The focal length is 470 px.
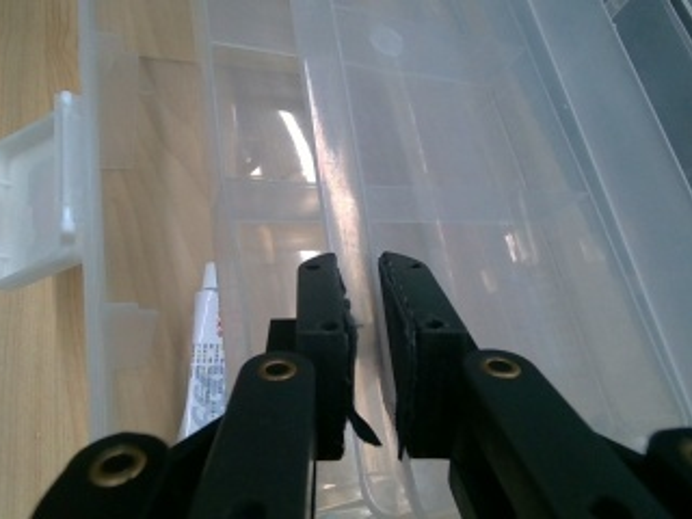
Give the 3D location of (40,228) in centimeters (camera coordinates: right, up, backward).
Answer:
(-11.8, 1.2, -17.4)

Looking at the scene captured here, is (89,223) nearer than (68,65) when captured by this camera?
Yes

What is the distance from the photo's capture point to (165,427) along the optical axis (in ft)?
0.758

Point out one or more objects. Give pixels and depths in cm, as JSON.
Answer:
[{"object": "small white tube", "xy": [206, 347], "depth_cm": 23.8}]

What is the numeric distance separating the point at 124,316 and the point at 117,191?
0.478 ft

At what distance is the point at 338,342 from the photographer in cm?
8.1

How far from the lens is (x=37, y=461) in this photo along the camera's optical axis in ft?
0.669

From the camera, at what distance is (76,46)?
29.8cm

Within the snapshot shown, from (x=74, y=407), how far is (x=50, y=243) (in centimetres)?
9.7

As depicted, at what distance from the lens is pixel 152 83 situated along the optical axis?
31.0cm

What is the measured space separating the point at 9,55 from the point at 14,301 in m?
0.162

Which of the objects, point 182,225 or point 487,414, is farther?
point 182,225

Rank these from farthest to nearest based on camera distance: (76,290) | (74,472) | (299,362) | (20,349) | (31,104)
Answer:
(31,104)
(76,290)
(20,349)
(299,362)
(74,472)

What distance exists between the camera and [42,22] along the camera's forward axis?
0.968 feet

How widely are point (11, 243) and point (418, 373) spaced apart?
177mm

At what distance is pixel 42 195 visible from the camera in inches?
7.12

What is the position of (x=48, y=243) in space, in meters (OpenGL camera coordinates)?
(-0.110, 0.006, -0.167)

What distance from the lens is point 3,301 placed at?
22.3cm
